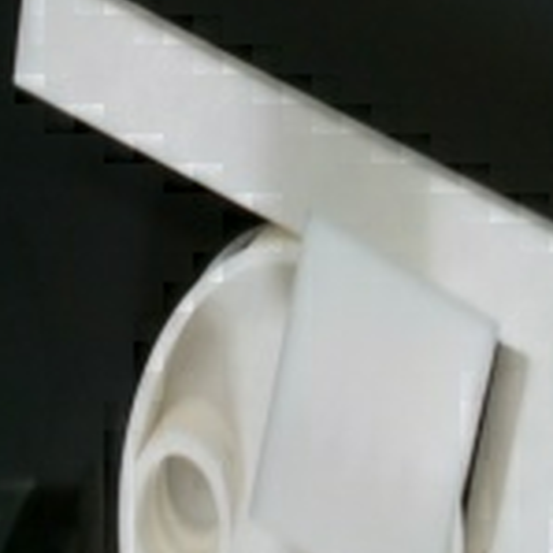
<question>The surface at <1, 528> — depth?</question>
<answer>The surface at <1, 528> sits about 76 mm away.</answer>
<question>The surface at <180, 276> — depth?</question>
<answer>The surface at <180, 276> sits about 198 mm away.</answer>
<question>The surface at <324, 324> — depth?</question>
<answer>The surface at <324, 324> sits about 101 mm away.</answer>
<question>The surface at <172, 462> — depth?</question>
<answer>The surface at <172, 462> sits about 197 mm away.</answer>
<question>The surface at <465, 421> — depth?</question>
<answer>The surface at <465, 421> sits about 99 mm away.</answer>
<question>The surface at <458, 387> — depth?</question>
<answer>The surface at <458, 387> sits about 99 mm away.</answer>
